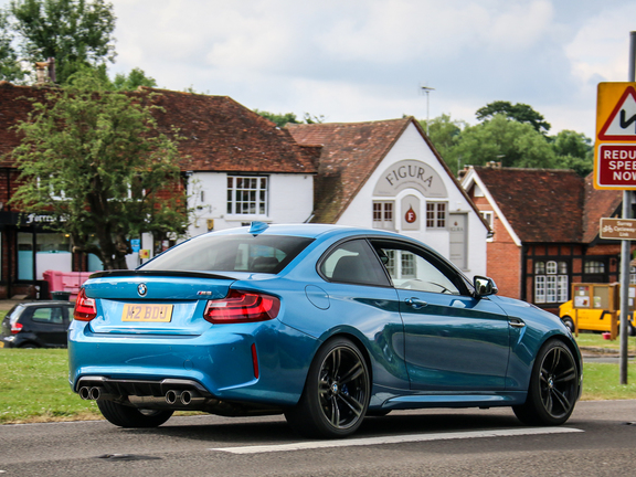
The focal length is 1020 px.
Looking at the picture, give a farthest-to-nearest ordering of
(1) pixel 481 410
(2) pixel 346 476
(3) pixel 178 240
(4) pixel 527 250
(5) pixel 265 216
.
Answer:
(4) pixel 527 250 → (5) pixel 265 216 → (3) pixel 178 240 → (1) pixel 481 410 → (2) pixel 346 476

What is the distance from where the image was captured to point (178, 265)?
777 centimetres

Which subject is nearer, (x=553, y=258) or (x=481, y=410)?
(x=481, y=410)

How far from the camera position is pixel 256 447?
6931mm

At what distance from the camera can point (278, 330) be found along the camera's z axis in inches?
271

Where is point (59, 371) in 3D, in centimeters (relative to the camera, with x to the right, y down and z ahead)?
(-385, 198, 1523)

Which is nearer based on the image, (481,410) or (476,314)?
(476,314)

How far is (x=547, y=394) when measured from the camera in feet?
30.6

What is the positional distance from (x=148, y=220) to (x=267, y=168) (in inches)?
715

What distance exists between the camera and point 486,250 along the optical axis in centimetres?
5766

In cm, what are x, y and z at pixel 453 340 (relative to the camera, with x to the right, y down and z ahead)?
(111, 84, 837)

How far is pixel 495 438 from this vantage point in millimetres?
7929

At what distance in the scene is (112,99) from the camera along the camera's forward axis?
3110 centimetres

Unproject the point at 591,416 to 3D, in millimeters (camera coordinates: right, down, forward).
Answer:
(2756, 1798, 10311)

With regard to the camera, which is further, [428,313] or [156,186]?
[156,186]

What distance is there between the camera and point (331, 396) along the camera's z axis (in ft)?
24.1

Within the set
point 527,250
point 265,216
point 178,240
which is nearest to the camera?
point 178,240

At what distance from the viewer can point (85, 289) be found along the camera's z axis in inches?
295

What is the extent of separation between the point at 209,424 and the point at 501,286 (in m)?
53.6

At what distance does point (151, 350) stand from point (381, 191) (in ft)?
148

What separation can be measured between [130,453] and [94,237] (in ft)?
84.3

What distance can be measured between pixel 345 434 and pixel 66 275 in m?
36.7

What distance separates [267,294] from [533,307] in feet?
11.2
